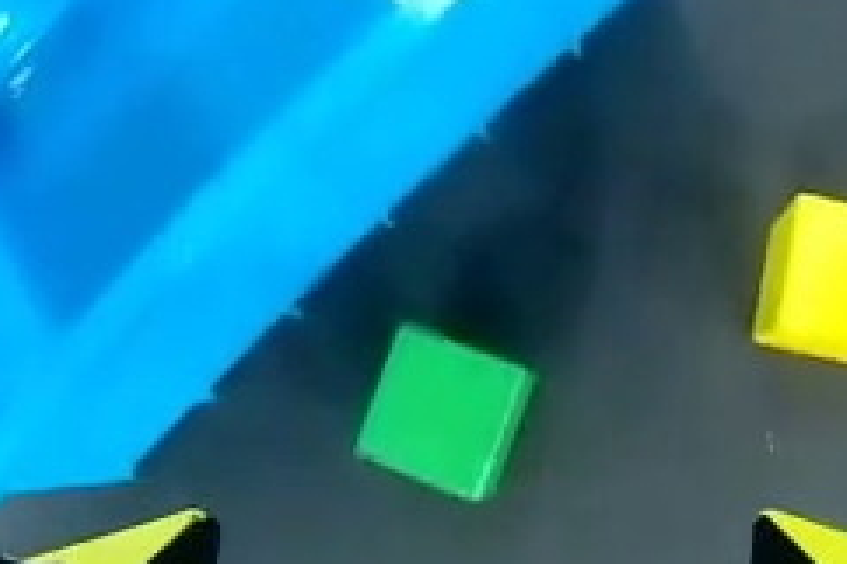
(1) From what you can see, is the small solid green cube at (x=453, y=397) too wide to fit between fingers opened to 3 inches?
Solution: Nope
(2) For a robot that picked up the small solid green cube at (x=453, y=397), which way would it carry it to reach the yellow cube at (x=841, y=257), left or right in the frame?
Solution: Right
(3) If the robot picked up the yellow cube at (x=841, y=257), which way would it have to carry it in the image to reach the small solid green cube at (x=453, y=397), down or up?
Solution: Down
